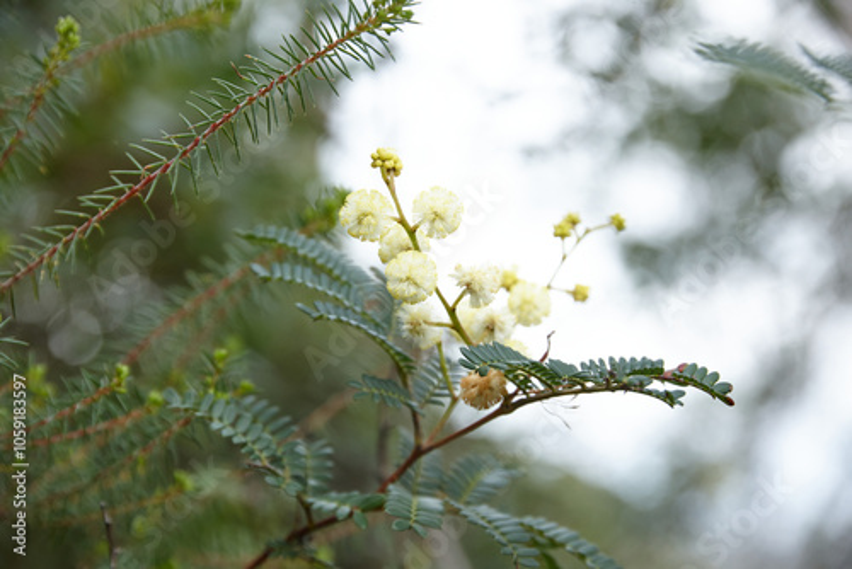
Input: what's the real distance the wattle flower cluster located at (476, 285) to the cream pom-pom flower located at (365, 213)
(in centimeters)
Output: approximately 2.4cm
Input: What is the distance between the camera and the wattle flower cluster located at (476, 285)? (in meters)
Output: approximately 0.182m
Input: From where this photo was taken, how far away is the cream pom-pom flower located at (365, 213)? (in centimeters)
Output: approximately 17.9cm
